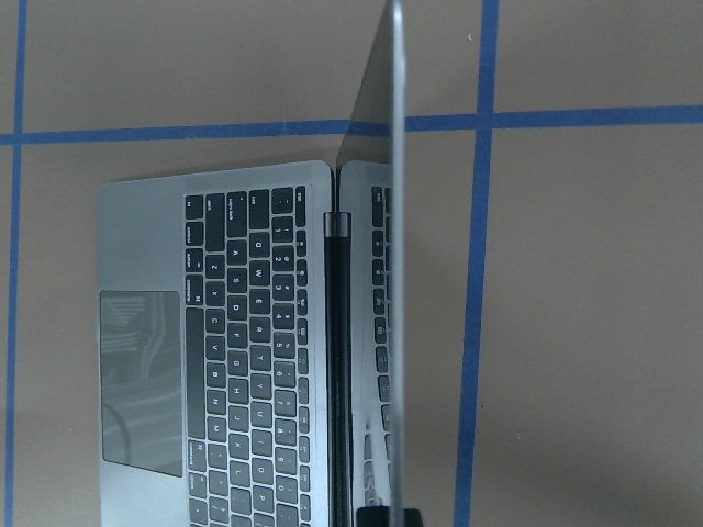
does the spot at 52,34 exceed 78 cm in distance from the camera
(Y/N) N
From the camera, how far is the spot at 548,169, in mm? 303 mm
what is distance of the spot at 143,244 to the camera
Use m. 0.397 m
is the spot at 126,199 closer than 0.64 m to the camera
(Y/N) Y
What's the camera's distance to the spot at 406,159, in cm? 33.2 cm
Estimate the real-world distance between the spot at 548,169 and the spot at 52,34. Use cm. 42.0 cm
